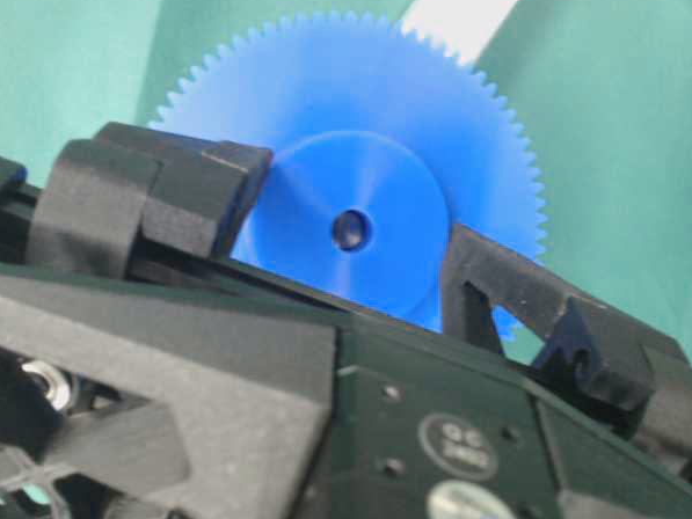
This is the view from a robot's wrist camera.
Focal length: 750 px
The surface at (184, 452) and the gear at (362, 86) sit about 107 millimetres from each other.
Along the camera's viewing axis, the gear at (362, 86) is 173 millimetres out.
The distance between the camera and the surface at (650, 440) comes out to 118 millimetres.
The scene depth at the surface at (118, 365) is 91 millimetres.
